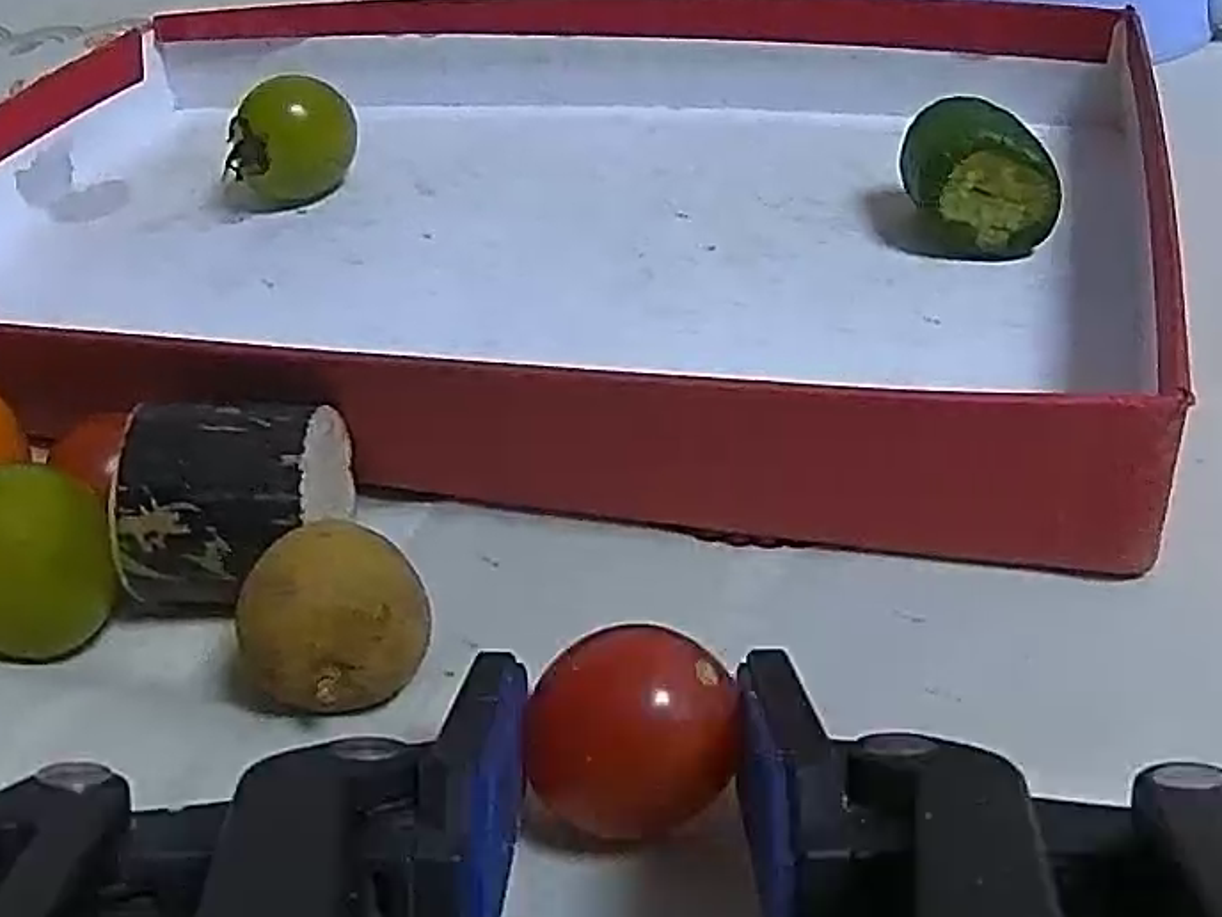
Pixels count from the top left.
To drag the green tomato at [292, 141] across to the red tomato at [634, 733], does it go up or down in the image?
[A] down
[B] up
[A]
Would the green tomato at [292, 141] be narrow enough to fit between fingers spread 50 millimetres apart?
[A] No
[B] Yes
[B]
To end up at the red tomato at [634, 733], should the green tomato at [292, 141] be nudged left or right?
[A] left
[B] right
[B]
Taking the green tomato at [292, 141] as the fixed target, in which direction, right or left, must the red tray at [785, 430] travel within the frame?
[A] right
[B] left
[B]
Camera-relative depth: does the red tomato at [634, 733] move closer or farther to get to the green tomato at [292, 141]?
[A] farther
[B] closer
[A]
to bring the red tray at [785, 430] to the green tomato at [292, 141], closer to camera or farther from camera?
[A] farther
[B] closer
[A]
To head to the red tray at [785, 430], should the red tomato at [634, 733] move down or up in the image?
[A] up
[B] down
[A]
